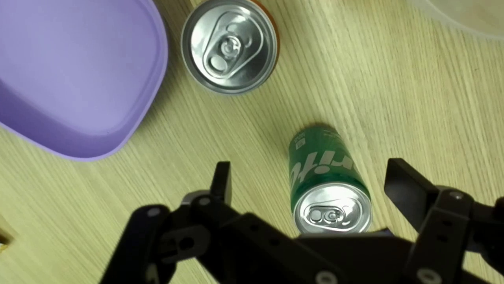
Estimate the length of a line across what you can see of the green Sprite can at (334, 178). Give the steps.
Actual size ≈ 5.1 cm
Endpoints: (290, 181), (360, 177)
Size in pixels = √((360 − 290)² + (181 − 177)²) = 70 px
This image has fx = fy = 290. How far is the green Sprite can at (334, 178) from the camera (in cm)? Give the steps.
Distance = focal length × actual size ÷ size in pixels = 290 × 5.1 ÷ 70 = 21.1 cm
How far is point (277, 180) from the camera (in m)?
0.306
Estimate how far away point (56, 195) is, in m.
0.333
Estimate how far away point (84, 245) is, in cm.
36.0
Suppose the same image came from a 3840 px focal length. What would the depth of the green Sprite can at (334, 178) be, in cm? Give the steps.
Distance = focal length × actual size ÷ size in pixels = 3840 × 5.1 ÷ 70 = 279.8 cm
